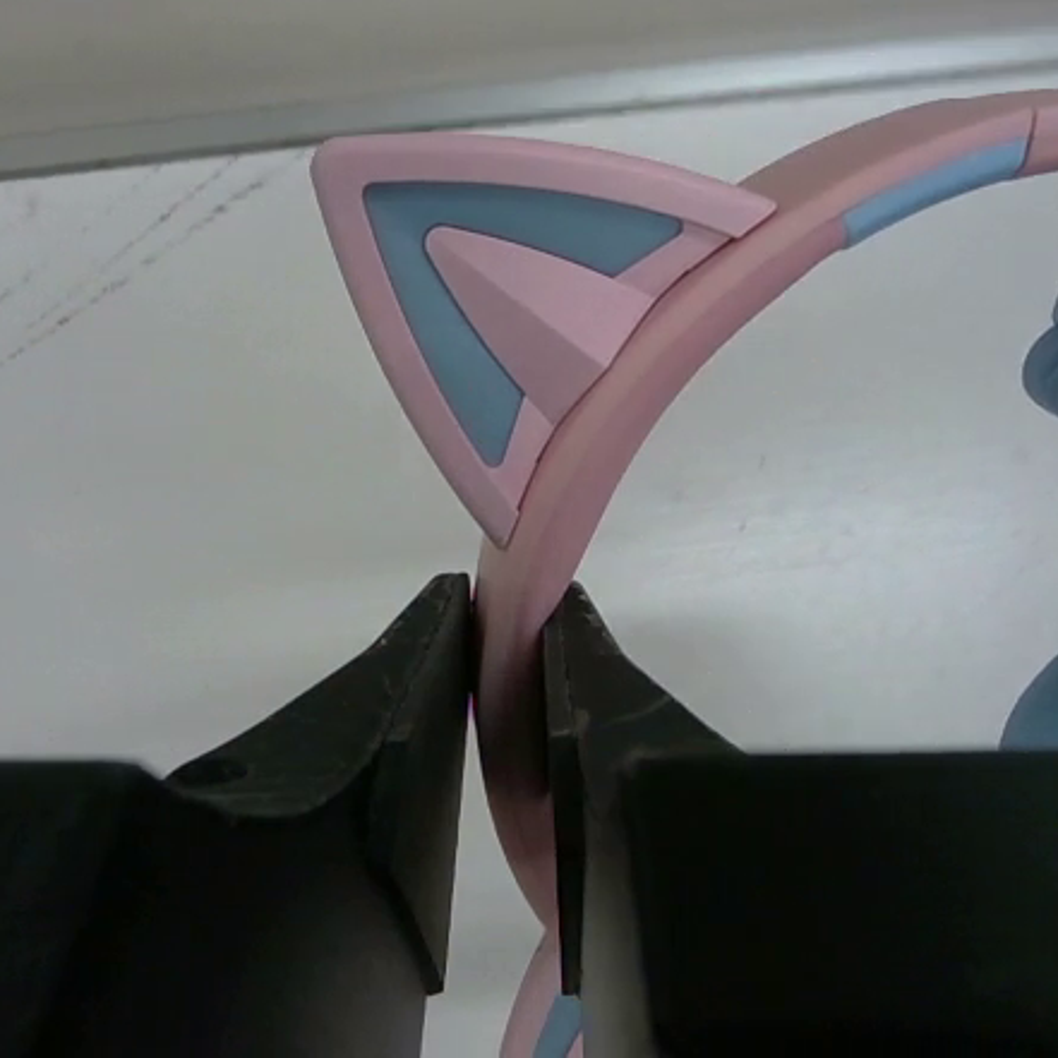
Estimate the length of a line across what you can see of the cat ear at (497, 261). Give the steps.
True span ≈ 3.9 cm
Endpoints: (346, 139), (614, 357)
Span in pixels = √((614 - 346)² + (357 - 139)²) = 345 px
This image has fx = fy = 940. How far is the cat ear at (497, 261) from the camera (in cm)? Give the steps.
Depth = focal length · true span / span in pixels = 940 · 3.9 / 345 = 10.6 cm
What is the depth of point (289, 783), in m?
0.070
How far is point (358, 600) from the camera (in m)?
0.448
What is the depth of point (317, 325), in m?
0.478
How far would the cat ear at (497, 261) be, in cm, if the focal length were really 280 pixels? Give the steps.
Depth = focal length · true span / span in pixels = 280 · 3.9 / 345 = 3.2 cm
